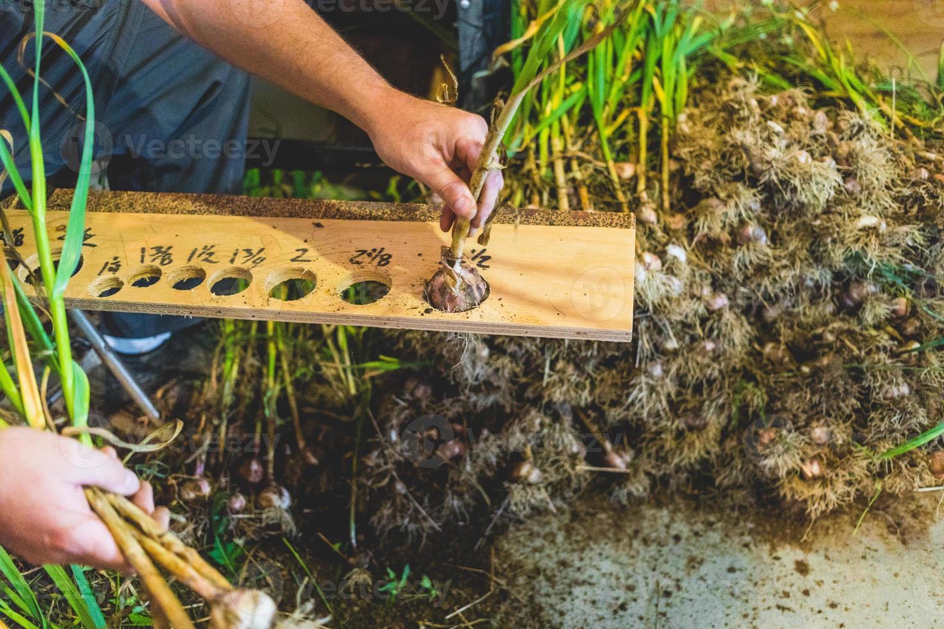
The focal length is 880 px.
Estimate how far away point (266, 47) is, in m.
0.882
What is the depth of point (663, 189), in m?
1.084
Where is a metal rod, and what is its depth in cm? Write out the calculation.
Pixel: (114, 364)
Edges: (72, 309), (158, 421)
Span in pixels = sqrt((158 - 72)**2 + (421 - 309)**2) = 141 px
True span ~ 17.0 cm
Depth = focal length * true span / span in pixels = 880 * 17.0 / 141 = 106.1 cm
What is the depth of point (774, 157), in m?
1.012
